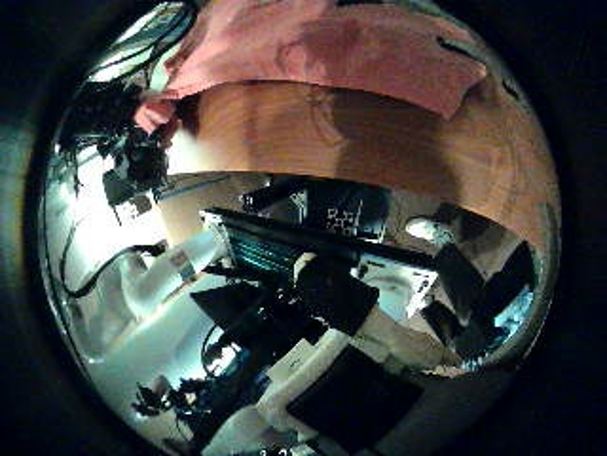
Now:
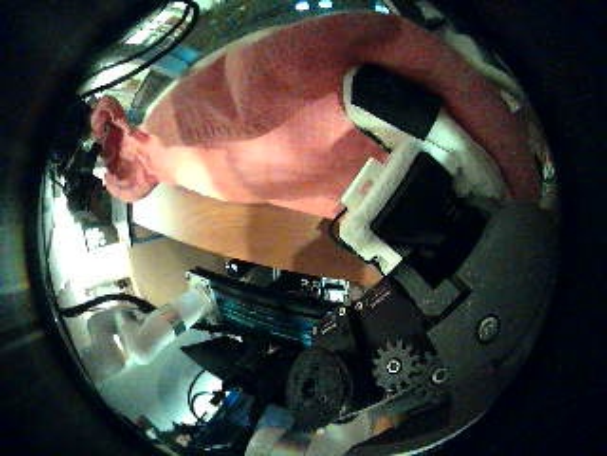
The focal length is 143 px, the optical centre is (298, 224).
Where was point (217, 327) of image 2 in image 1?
[232, 271]
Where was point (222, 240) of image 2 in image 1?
[224, 152]
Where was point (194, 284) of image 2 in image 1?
[208, 223]
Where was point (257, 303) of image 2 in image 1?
[272, 239]
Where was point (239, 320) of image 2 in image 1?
[254, 262]
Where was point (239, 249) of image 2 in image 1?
[242, 158]
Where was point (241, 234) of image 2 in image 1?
[244, 136]
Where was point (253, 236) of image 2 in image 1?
[257, 133]
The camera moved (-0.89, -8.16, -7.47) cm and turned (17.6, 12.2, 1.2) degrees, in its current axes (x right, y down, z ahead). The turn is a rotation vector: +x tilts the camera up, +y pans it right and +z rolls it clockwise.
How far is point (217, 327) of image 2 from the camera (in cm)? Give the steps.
Same point in image 1: (232, 271)
Lens distortion: too large to triangulate
Depth by eye ≈ 39.0 cm
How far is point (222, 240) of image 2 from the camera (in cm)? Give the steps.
Same point in image 1: (224, 152)
Lens distortion: too large to triangulate
Depth by eye ≈ 26.7 cm
